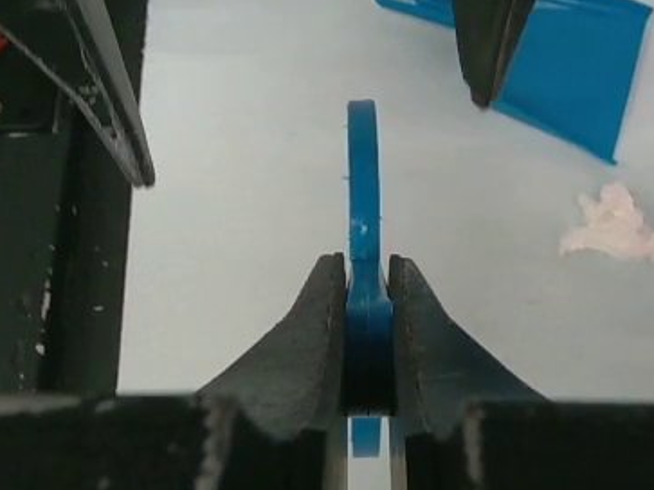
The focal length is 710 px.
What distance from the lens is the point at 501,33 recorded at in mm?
163

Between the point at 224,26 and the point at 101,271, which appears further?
the point at 224,26

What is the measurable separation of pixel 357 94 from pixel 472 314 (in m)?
0.16

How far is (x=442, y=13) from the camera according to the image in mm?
469

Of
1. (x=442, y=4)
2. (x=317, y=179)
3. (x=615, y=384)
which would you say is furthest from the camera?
(x=442, y=4)

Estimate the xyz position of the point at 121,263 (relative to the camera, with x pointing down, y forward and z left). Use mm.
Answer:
(10, 419, 119)

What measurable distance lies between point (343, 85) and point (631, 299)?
0.22 meters

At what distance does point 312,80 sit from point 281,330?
0.37 m

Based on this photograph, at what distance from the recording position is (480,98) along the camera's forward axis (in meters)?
0.19

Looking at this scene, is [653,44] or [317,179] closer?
[317,179]

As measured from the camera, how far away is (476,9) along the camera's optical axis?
0.17 m

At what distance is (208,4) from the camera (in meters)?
0.48

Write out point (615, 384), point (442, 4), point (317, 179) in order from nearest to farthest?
point (615, 384)
point (317, 179)
point (442, 4)

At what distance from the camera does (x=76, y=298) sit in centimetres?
41.2

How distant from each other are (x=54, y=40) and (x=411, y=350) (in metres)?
0.09

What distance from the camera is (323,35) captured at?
47.0cm

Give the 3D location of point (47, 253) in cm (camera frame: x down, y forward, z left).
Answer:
(0.3, 41.2, 15.9)

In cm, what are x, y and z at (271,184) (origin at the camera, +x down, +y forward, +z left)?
(-3.8, 43.3, 3.5)

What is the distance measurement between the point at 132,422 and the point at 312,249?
384 millimetres

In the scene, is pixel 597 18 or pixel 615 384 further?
pixel 597 18

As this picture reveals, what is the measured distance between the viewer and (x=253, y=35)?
469mm

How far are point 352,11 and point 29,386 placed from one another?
30.6cm

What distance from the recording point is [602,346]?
0.40 metres
